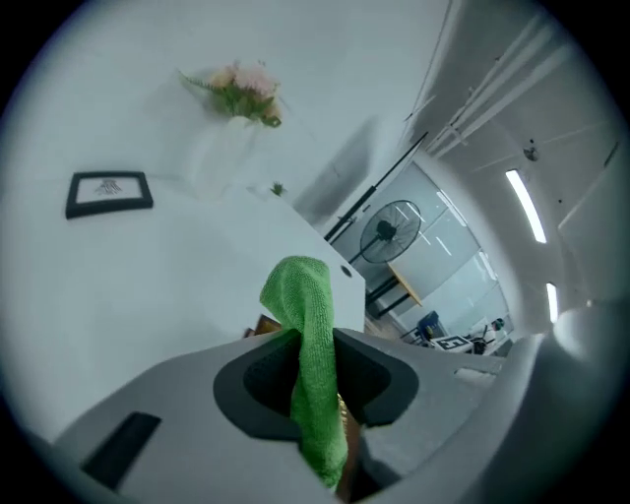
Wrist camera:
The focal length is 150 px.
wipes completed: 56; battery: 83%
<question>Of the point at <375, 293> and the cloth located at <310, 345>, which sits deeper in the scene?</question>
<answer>point at <375, 293></answer>
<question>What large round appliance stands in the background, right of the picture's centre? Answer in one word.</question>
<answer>Fan</answer>
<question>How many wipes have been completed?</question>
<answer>56 wipes have been completed.</answer>
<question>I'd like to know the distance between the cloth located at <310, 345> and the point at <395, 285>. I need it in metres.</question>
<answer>2.67</answer>
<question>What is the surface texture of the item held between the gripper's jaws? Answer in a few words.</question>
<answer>Soft, fuzzy and finely ribbed</answer>
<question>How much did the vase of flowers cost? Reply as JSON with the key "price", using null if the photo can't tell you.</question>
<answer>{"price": null}</answer>
